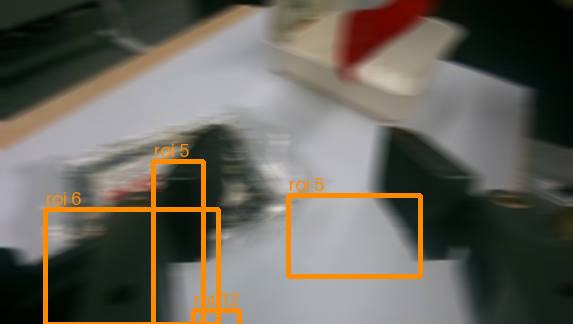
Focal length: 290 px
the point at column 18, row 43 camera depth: 162.2 cm.
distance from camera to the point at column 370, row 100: 37.9 cm.
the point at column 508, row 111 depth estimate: 43.2 cm.
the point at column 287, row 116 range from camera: 38.9 cm.
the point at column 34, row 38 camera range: 166.9 cm.
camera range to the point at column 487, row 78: 48.7 cm.
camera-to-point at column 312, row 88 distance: 43.4 cm.
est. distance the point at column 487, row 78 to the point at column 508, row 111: 8.4 cm.
